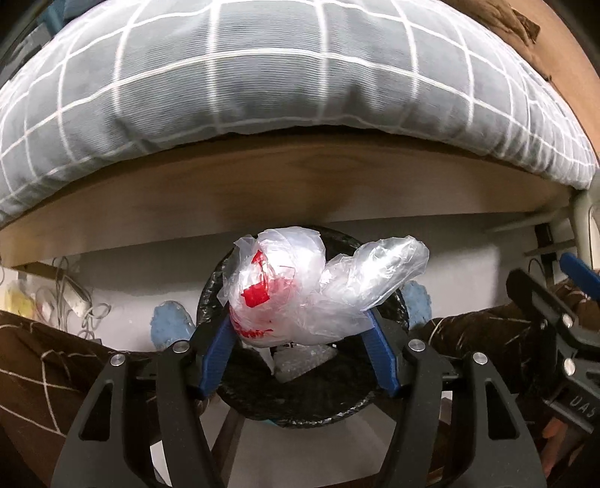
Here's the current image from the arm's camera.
Input: What's the camera's distance to the spot at pixel 235,308?
[A] 2 cm
[B] 19 cm
[C] 9 cm
[D] 4 cm
Output: C
Input: which is nearer, the spot at pixel 212,427 or the spot at pixel 318,401
[A] the spot at pixel 318,401
[B] the spot at pixel 212,427
Output: A
Input: Any idea how far the spot at pixel 454,284 is from the spot at pixel 212,427?
[A] 79 cm
[B] 42 cm
Output: A
Input: Tell me how far into the scene the spot at pixel 451,204 sits, measured from the camera.
[A] 49 cm
[B] 142 cm
[C] 29 cm
[D] 84 cm
Output: C
Input: What's the z-distance of the spot at pixel 151,169 from the camera?
[A] 20 cm
[B] 14 cm
Output: B
